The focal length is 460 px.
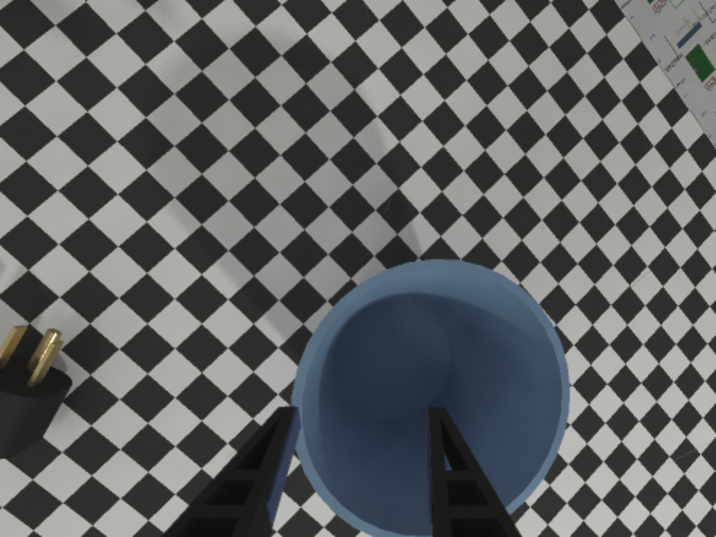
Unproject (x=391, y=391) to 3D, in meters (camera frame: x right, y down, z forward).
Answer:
(0.017, 0.059, 0.211)

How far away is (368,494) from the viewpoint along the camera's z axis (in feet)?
0.481

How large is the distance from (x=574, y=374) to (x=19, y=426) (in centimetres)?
23.7

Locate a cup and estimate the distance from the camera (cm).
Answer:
(414, 365), 21.2 cm

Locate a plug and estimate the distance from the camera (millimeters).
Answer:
[2, 401], 165 millimeters

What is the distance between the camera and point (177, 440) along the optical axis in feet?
0.670

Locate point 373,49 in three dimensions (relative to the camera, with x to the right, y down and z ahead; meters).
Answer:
(0.009, -0.098, 0.218)

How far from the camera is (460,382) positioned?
0.201 metres

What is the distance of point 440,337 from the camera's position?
0.702 feet

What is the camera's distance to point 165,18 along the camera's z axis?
209 mm

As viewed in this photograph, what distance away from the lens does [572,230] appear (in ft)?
0.745

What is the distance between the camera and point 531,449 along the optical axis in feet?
0.478

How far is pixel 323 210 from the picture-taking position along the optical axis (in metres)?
0.214
